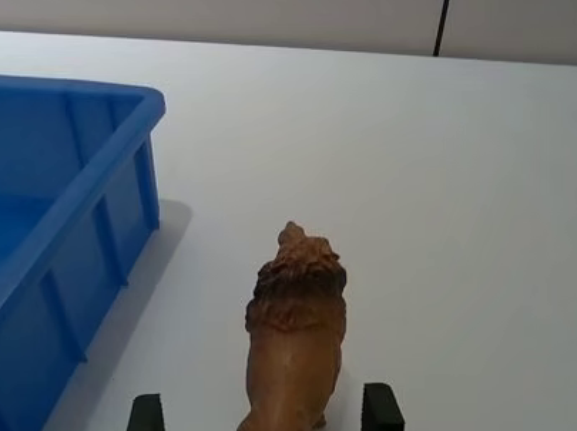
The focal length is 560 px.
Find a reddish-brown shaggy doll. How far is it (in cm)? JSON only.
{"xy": [292, 336], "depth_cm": 17.6}
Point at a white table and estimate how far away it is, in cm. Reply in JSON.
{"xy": [534, 179], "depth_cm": 33.8}
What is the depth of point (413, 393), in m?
0.225
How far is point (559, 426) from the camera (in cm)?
21.2
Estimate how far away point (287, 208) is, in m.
0.320
